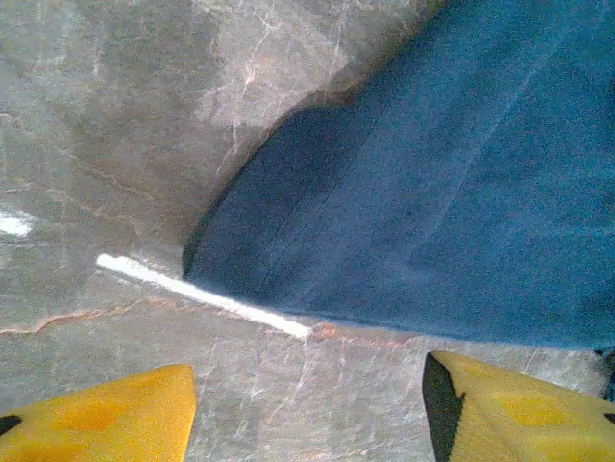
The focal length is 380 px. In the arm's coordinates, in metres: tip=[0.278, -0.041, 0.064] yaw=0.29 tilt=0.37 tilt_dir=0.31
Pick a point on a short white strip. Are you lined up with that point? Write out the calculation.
Short white strip: pixel (203, 294)
Where the gripper would land: (259, 277)
Error right in the image ≈ -0.020 m
Error up in the image ≈ -0.007 m
Image right, in the arm's axes = (cos(yaw), sin(yaw)) = (cos(0.29), sin(0.29)) = (0.958, 0.286)
Image up, in the arm's axes = (-sin(yaw), cos(yaw)) = (-0.286, 0.958)
Move = error right × image right + error up × image up = -0.020 × (0.958, 0.286) + (-0.007) × (-0.286, 0.958) = (-0.017, -0.012) m
Goal = tip + move = (0.278, -0.041) + (-0.017, -0.012) = (0.261, -0.053) m
Length of the move = √((-0.017)² + (-0.012)²) = 0.021 m
Lined up (within 0.02 m)? 0.021 ≥ 0.02, so no
